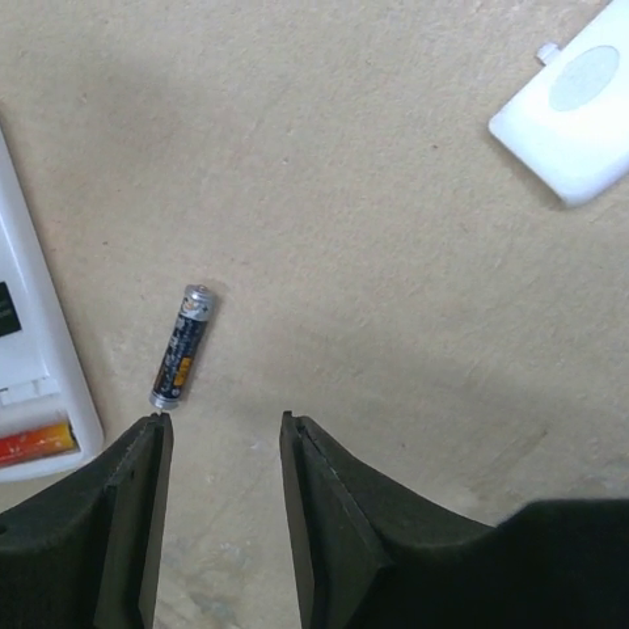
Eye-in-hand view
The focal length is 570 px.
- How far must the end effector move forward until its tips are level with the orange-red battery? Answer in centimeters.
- 2.2 cm
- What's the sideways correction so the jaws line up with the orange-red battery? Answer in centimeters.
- left 6.4 cm
